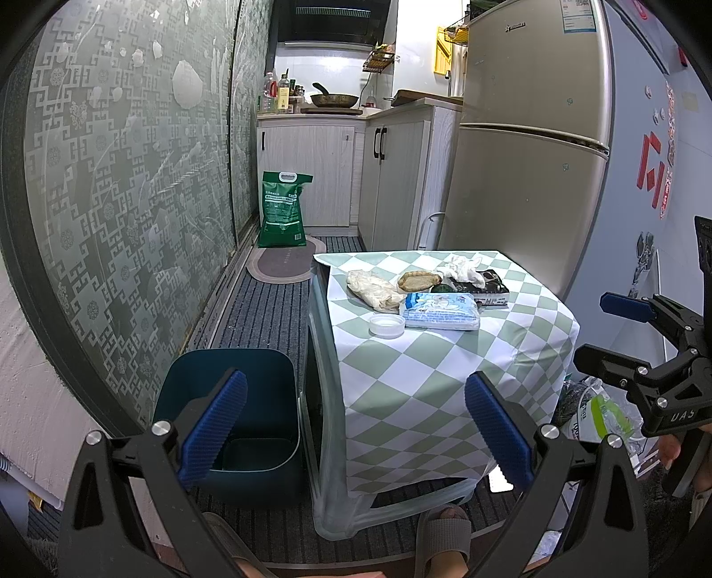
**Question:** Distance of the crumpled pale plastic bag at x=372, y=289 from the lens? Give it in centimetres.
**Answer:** Looks like 27.8 cm.

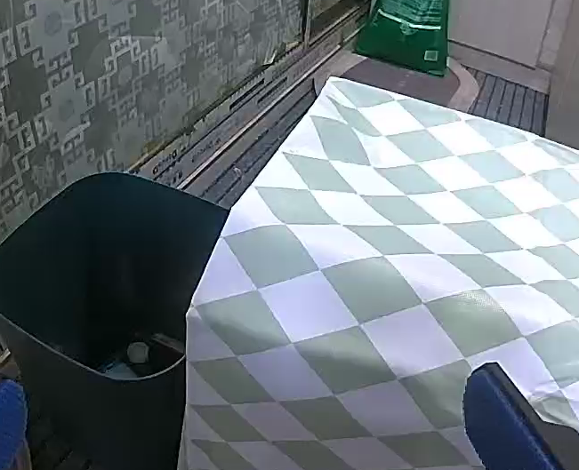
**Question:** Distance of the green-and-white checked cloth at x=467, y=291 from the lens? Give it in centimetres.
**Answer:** Looks like 24.5 cm.

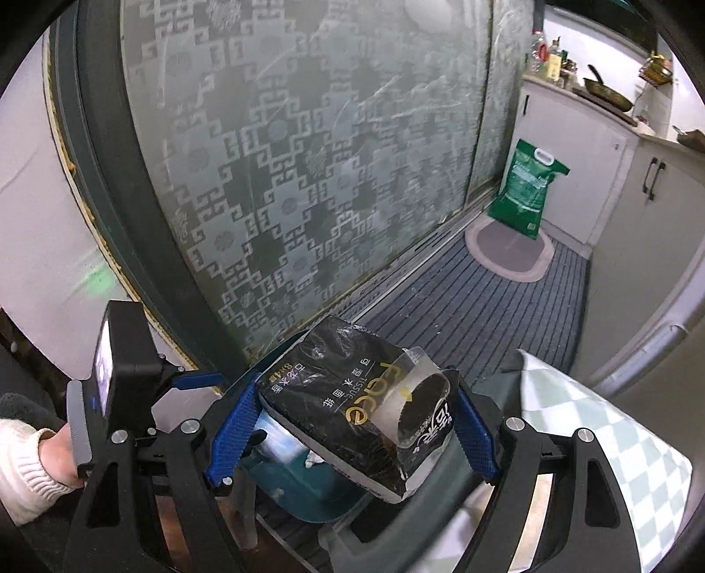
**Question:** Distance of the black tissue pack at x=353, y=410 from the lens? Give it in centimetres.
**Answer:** Looks like 9.2 cm.

